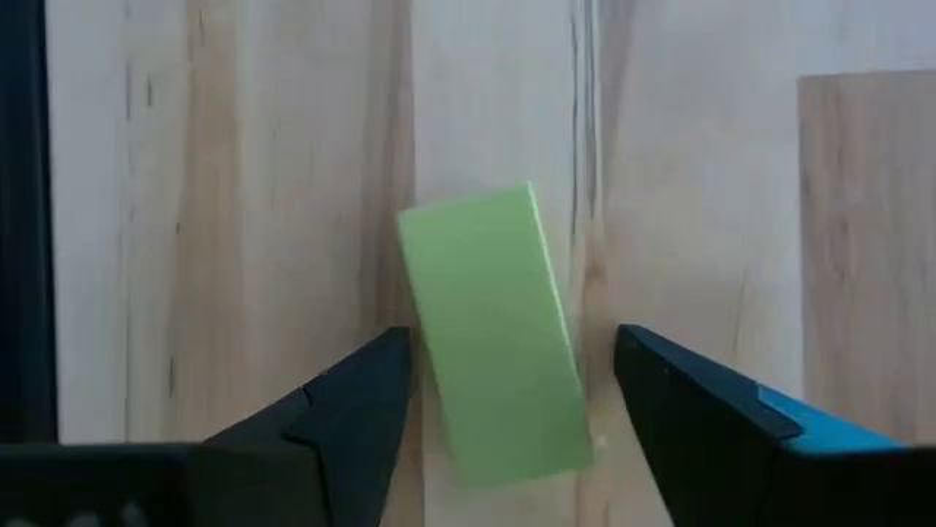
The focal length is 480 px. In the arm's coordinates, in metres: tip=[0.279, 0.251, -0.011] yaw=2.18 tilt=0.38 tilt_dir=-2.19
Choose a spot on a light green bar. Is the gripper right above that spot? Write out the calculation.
Light green bar: pixel (497, 359)
Spot straight below the gripper: (523, 346)
Gap right in the picture ~ -0.005 m
Gap up in the picture ~ 0.000 m
Picture right, in the arm's axes = (cos(yaw), sin(yaw)) = (cos(2.18), sin(2.18)) = (-0.572, 0.820)
Picture up, in the arm's axes = (-sin(yaw), cos(yaw)) = (-0.820, -0.572)
Move = gap right * picture right + gap up * picture up = -0.005 * (-0.572, 0.820) + 0.000 * (-0.820, -0.572) = (0.003, -0.004) m
New position = tip + move = (0.279, 0.251) + (0.003, -0.004) = (0.282, 0.247) m
Distance to move = sqrt(0.003**2 + (-0.004)**2) = 0.005 m
Lined up (within 0.02 m)? 0.005 < 0.02, so yes
